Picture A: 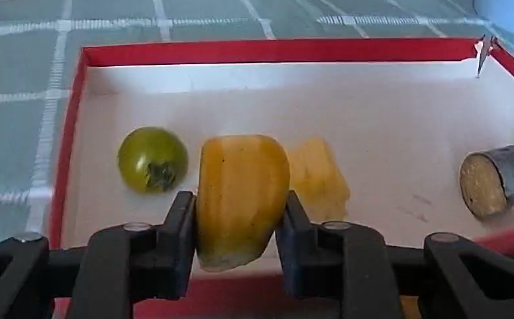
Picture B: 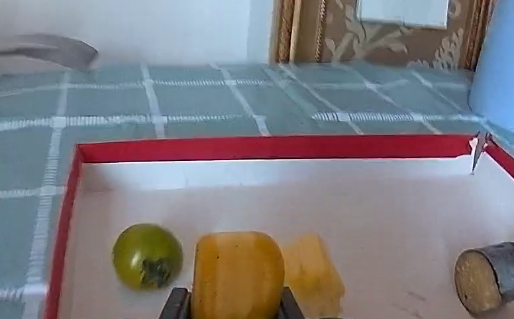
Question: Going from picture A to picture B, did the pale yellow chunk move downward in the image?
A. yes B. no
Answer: A

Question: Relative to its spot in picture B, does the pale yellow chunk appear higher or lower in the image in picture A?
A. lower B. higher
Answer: B

